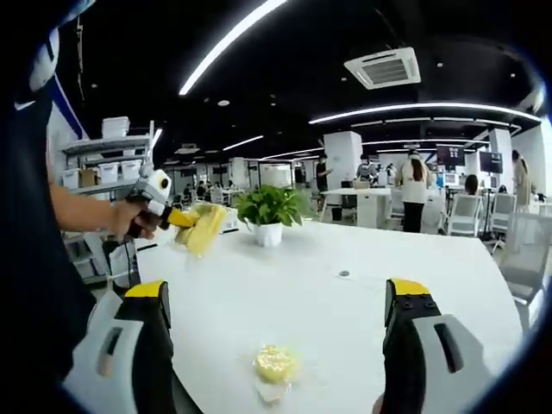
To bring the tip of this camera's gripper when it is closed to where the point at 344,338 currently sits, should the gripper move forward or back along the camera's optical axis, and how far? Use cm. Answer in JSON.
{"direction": "forward", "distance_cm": 17.2}

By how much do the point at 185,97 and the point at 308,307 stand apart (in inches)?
142.12

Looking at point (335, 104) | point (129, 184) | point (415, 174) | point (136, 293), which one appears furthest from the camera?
point (335, 104)

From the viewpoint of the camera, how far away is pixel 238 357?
0.891 ft

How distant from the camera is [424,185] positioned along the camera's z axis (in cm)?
186.8

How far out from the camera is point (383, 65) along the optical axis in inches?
53.48

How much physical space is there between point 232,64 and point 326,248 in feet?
8.534

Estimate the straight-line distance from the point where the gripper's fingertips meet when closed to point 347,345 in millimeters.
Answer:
319

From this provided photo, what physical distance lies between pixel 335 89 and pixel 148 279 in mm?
3528

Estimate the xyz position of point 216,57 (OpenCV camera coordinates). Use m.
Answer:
(-0.719, -1.757, 1.558)

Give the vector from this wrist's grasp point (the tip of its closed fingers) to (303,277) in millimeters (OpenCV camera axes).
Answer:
(80, 202, 471)

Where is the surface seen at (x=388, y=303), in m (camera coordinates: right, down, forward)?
(0.065, 0.058, 0.080)

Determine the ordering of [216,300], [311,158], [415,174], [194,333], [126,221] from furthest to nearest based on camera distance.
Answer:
[311,158] > [415,174] > [216,300] > [194,333] > [126,221]

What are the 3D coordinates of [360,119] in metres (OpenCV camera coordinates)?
(2.251, -2.296, 4.184)

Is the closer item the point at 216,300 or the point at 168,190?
the point at 168,190

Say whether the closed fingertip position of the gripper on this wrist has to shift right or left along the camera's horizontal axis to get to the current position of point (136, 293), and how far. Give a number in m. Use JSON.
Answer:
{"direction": "left", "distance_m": 0.095}

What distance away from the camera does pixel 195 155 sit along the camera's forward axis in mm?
5515

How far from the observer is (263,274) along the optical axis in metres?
0.641

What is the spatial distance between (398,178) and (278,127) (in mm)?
3544

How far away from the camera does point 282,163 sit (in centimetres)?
599.4

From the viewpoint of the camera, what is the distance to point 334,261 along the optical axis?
68.5cm

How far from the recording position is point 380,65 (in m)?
1.391

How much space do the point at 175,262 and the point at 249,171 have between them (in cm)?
547.6

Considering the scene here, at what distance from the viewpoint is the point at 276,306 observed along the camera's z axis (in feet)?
1.481

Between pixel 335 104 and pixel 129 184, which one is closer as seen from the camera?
pixel 129 184

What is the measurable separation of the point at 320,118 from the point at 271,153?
7.631 ft

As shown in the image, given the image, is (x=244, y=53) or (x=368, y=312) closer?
(x=368, y=312)
